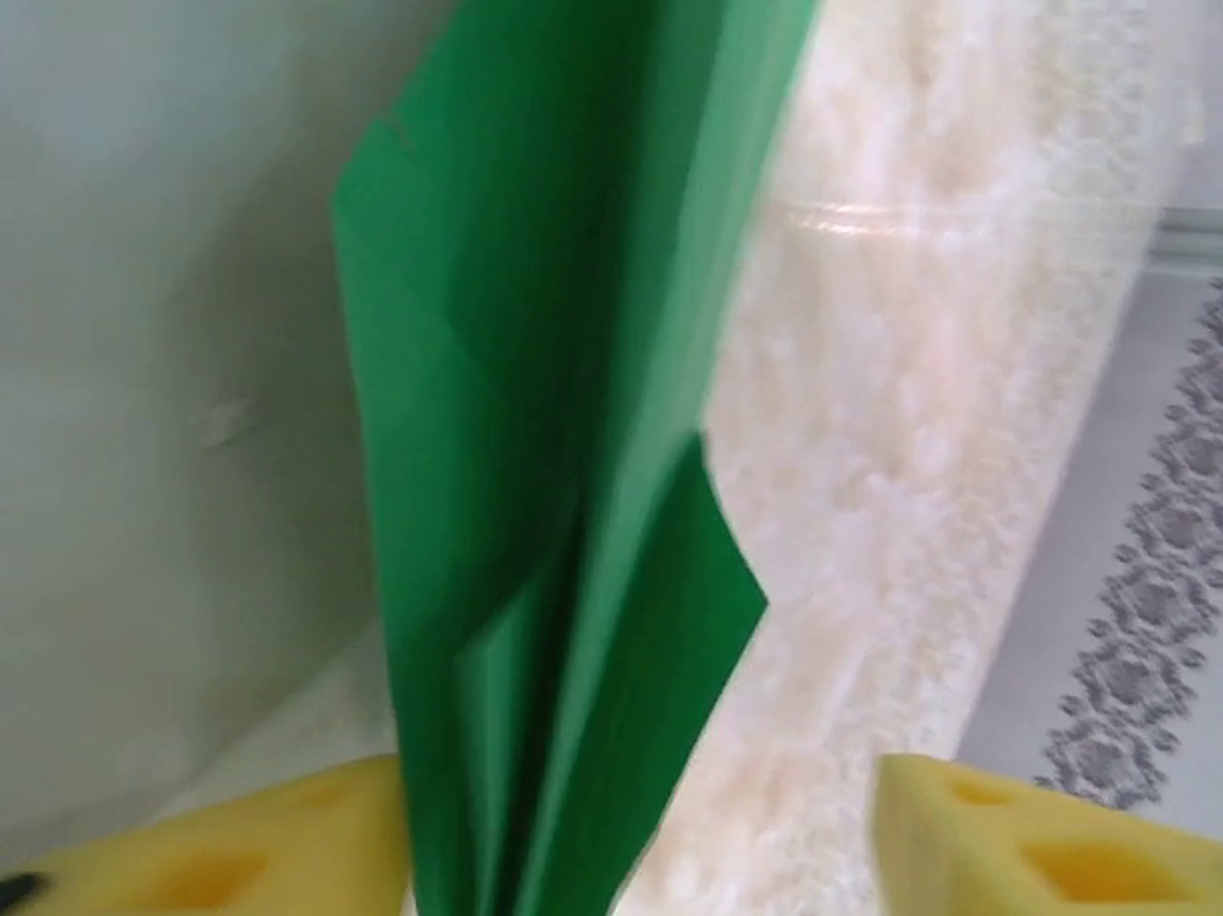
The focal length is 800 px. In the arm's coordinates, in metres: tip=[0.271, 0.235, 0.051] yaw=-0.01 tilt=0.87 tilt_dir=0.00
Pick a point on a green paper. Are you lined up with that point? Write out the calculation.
Green paper: at (545, 206)
Spot straight below the gripper: (415, 643)
Error right in the image ≈ 0.014 m
Error up in the image ≈ 0.062 m
Image right, in the arm's axes = (cos(yaw), sin(yaw)) = (cos(-0.01), sin(-0.01)) = (1.000, -0.010)
Image up, in the arm's axes = (-sin(yaw), cos(yaw)) = (0.010, 1.000)
Move = error right × image right + error up × image up = 0.014 × (1.000, -0.010) + 0.062 × (0.010, 1.000) = (0.015, 0.062) m
Target = tip + move = (0.271, 0.235) + (0.015, 0.062) = (0.286, 0.297) m
Length of the move = √(0.015² + 0.062²) = 0.064 m
Lined up (within 0.02 m)? 0.064 ≥ 0.02, so no
